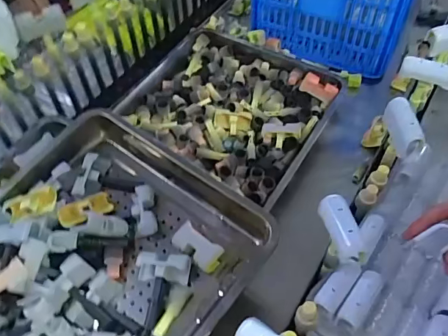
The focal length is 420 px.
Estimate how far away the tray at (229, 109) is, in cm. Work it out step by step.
Edges: (165, 60), (309, 152)
Real size ≈ 36.1 cm
Size in pixels = √((309 − 165)² + (152 − 60)²) = 171 px
Distance from the camera = focal length × real size ÷ size in pixels = 420 × 36.1 ÷ 171 = 88.7 cm
